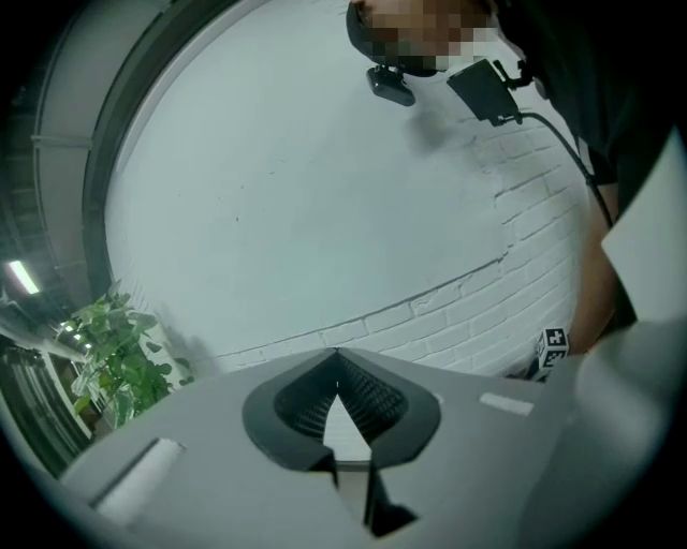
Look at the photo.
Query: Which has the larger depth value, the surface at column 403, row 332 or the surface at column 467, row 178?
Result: the surface at column 403, row 332
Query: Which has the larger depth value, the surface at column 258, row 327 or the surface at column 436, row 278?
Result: the surface at column 258, row 327
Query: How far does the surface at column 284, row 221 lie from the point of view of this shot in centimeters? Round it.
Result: about 36 cm
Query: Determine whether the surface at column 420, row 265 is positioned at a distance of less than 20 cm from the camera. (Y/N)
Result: N
